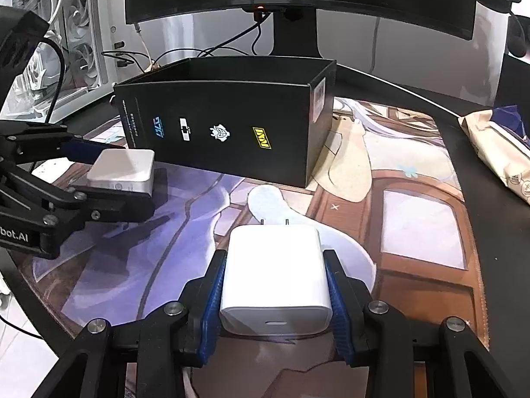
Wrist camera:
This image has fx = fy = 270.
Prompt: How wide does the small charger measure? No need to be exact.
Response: Side to side, the width of the small charger is about 0.04 m.

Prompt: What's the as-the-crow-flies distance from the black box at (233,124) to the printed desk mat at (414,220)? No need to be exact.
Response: The Euclidean distance from the black box to the printed desk mat measures 0.14 m.

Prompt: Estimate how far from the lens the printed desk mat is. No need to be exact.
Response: The estimated depth of the printed desk mat from the camera is 0.16 m.

